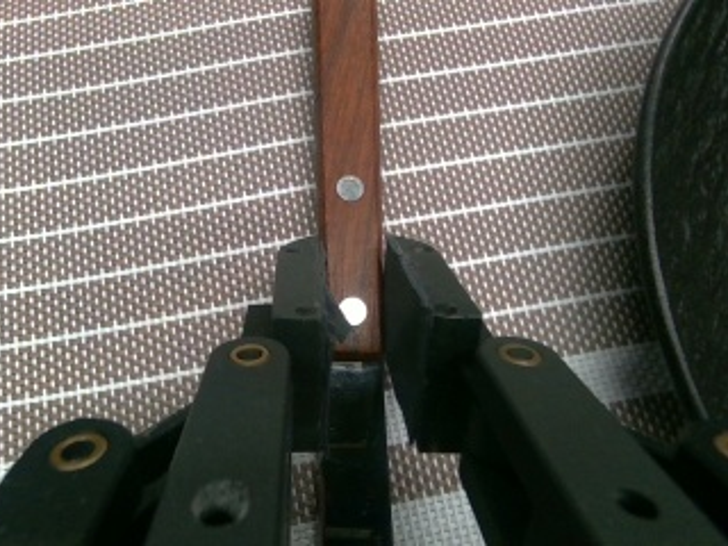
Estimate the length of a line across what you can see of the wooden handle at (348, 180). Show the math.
Physical size ≈ 1.1 cm
Edges: (320, 181), (379, 179)
Apparent size = √((379 − 320)² + (181 − 179)²) = 59 px
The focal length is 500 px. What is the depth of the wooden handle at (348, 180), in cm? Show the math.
Depth = focal length × physical size ÷ apparent size = 500 × 1.1 ÷ 59 = 9.3 cm
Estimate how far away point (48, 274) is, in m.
0.116
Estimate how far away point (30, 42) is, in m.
0.133
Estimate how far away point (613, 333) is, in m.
0.110
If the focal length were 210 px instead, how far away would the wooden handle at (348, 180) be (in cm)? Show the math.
Depth = focal length × physical size ÷ apparent size = 210 × 1.1 ÷ 59 = 3.9 cm
